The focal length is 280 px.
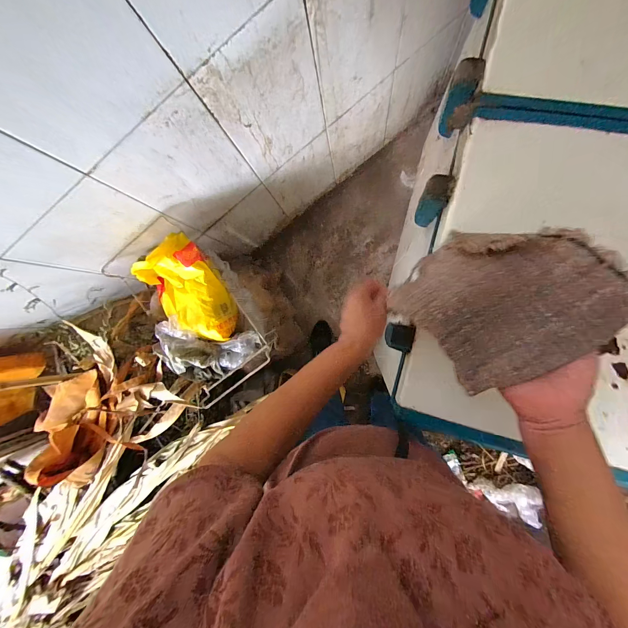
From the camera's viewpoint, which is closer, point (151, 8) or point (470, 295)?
point (470, 295)

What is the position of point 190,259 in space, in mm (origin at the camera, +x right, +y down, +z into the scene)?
(-314, -139, 724)

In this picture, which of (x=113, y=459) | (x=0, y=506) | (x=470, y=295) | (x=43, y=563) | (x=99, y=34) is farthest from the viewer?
(x=0, y=506)

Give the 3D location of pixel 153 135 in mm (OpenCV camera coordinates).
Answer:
(-312, -346, 552)

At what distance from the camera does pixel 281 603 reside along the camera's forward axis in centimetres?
16.1

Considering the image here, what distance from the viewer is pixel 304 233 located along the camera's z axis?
4.241 ft

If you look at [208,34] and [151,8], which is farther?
[208,34]

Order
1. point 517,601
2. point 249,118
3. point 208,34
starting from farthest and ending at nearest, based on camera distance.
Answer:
point 249,118 → point 208,34 → point 517,601

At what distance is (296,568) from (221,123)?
2.469 feet

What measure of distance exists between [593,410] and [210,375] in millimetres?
802

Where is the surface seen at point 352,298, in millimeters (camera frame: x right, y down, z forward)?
(56, -22, 410)

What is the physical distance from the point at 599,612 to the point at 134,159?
85.0 cm

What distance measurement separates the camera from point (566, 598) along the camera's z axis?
194 mm

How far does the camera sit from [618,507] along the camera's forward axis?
265mm

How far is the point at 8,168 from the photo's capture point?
601 mm

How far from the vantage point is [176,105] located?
530mm

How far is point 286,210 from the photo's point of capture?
3.826 feet

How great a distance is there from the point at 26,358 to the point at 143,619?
956 millimetres

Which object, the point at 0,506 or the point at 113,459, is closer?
the point at 113,459

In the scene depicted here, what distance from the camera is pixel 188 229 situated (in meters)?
0.838

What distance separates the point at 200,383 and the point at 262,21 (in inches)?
31.13

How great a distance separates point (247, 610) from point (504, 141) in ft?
1.991

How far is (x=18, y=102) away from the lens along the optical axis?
1.342ft
